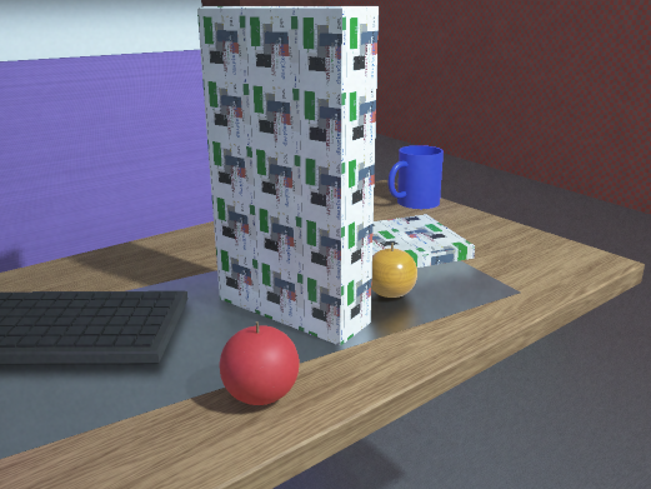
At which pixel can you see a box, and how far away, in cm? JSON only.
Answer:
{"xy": [293, 160], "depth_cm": 56.1}

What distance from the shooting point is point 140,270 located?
77.1 centimetres

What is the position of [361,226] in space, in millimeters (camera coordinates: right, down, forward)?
(36, -18, 583)

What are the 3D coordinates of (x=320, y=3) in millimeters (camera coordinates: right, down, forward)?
(-17, -840, 2027)

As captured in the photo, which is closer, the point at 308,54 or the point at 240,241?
the point at 308,54

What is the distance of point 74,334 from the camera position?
0.59 meters

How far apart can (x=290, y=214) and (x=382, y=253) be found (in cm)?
14.7

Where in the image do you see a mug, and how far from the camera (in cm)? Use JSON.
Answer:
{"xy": [417, 176], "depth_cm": 96.8}

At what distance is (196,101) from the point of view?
119.0 cm

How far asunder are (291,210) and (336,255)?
0.212ft

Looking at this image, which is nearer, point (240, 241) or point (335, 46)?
point (335, 46)

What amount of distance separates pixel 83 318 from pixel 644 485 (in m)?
1.40

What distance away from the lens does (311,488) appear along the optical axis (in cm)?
143.9

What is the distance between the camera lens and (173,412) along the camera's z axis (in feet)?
1.67

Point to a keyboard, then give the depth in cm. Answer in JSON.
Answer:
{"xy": [58, 327], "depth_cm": 60.7}

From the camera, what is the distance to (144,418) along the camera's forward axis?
1.647ft

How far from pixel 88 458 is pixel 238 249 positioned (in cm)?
26.3

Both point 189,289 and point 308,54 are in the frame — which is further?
point 189,289

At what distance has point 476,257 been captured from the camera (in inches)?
31.78

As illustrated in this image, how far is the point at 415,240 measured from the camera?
813mm
